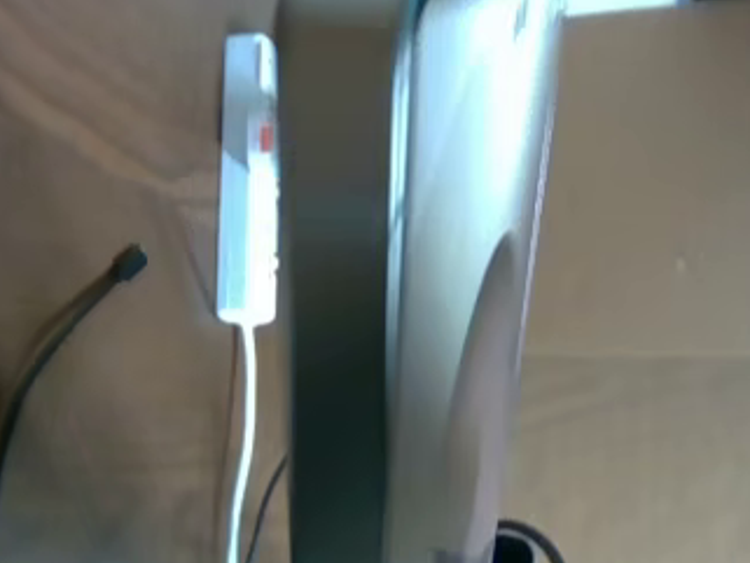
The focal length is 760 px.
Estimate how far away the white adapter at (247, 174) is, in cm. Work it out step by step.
Actual size ≈ 20.5 cm
Endpoints: (247, 33), (247, 325)
Size in pixels = 325 - 33 = 292 px
Depth = focal length × actual size / size in pixels = 760 × 20.5 / 292 = 53.4 cm
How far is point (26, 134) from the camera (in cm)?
34.6
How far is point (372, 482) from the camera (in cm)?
6.1
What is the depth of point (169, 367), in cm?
47.6
